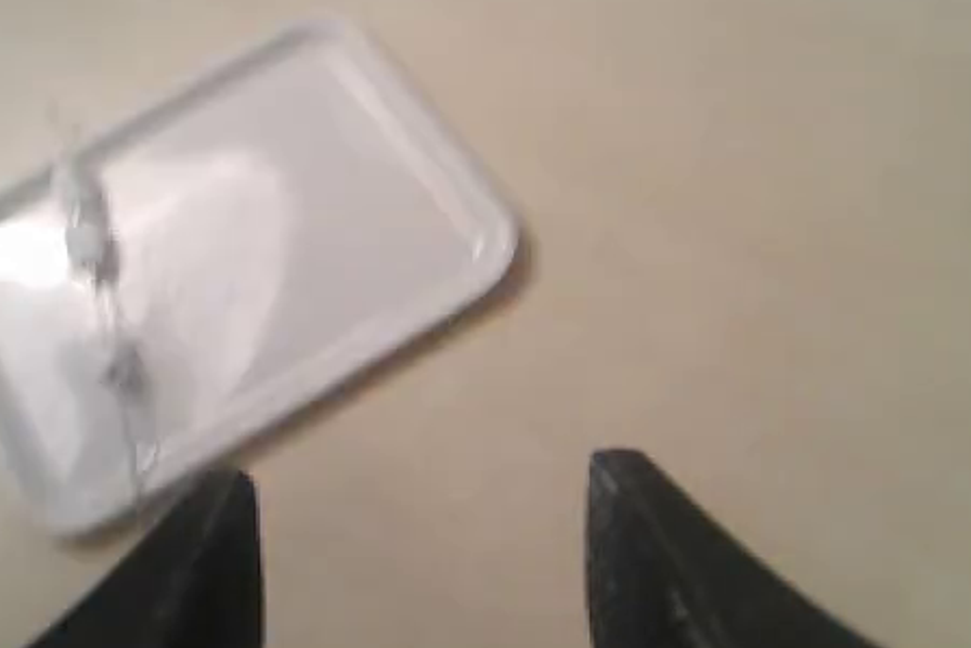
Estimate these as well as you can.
<question>The skewer at pixel (x=135, y=438) — how far ahead of the fingertips along the approach axis in millimeters? No need to be exact. Return JSON.</question>
<answer>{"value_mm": 323}</answer>
<question>lateral offset of the skewer at pixel (x=135, y=438) from the gripper fingers in millimeters? No need to be exact. Return JSON. Count right as positive.</question>
<answer>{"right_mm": -122}</answer>
<question>Operator question: is the tray at pixel (x=371, y=209) on the right of the gripper? Return JSON.</question>
<answer>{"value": false}</answer>
<question>how far till the fingertips are even with the tray at pixel (x=371, y=209)
Give it in millimeters. No need to be exact. Return JSON.</question>
<answer>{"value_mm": 382}</answer>
